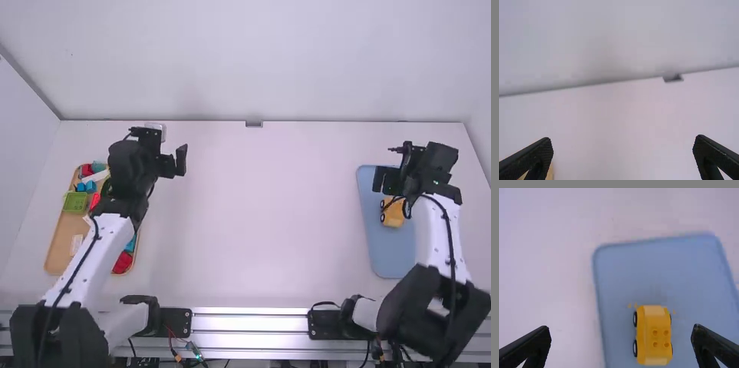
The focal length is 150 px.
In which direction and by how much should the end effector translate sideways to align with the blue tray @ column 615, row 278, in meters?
Best guess: 0.009 meters to the left.
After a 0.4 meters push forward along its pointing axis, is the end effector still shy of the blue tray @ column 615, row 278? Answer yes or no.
no
